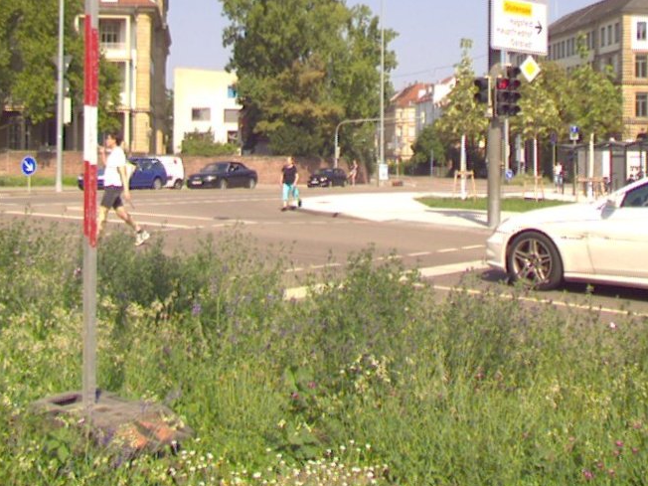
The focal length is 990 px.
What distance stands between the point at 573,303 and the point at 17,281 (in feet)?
18.5

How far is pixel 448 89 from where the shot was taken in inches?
1447

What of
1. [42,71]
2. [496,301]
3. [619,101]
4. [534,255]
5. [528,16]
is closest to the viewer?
[496,301]

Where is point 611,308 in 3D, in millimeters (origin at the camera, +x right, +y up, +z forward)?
(2774, -593, 9842)

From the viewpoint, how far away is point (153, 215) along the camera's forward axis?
2388 cm

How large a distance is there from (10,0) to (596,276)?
66.1 metres

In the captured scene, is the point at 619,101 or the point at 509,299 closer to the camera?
the point at 509,299

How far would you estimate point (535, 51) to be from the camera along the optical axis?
21.6m

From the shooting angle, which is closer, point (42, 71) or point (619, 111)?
point (619, 111)

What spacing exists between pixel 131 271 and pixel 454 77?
31.2 m

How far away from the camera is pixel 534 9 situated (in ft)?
70.6

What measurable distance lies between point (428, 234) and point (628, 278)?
9.32 metres

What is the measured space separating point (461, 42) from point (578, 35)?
6097 millimetres

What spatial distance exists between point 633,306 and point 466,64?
89.9 feet

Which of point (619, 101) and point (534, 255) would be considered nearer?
point (534, 255)

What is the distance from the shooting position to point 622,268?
10.3 m

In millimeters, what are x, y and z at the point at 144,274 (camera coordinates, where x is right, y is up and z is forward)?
(-1262, -212, 6959)

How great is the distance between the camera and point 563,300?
415 inches

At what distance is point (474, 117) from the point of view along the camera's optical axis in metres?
37.1

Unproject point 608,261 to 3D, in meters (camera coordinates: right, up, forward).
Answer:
(2.90, -0.16, 10.36)

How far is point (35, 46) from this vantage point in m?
70.3

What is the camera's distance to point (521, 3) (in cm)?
2119

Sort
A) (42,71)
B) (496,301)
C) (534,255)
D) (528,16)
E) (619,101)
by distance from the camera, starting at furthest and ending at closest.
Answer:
1. (42,71)
2. (619,101)
3. (528,16)
4. (534,255)
5. (496,301)
